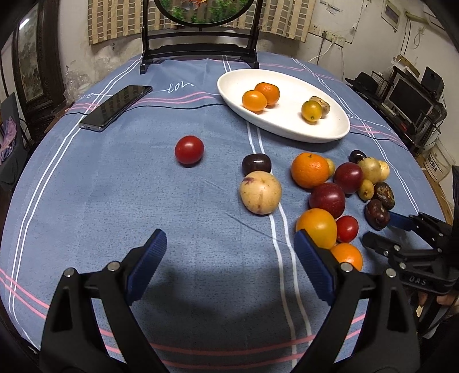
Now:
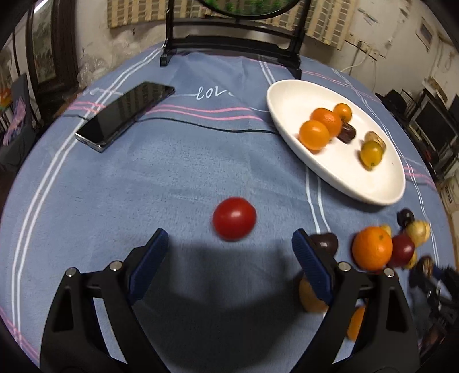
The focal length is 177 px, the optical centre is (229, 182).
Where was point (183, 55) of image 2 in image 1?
[158, 63]
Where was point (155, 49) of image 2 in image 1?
[134, 60]
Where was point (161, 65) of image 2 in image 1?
[141, 73]
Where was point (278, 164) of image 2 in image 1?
[225, 123]
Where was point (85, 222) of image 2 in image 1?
[89, 171]
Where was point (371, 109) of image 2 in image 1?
[327, 86]
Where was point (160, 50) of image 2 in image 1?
[139, 61]
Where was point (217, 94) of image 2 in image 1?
[182, 86]
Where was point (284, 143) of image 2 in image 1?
[230, 110]
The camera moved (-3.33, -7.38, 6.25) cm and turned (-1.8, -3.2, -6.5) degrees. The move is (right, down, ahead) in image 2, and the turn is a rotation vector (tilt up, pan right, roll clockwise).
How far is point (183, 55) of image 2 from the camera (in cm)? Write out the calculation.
Same point in image 1: (158, 63)
Lens distortion: too large to triangulate
Depth: about 36.7 cm
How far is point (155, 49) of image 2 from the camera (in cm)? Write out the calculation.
Same point in image 1: (134, 60)
Lens distortion: too large to triangulate
Depth: about 37.4 cm
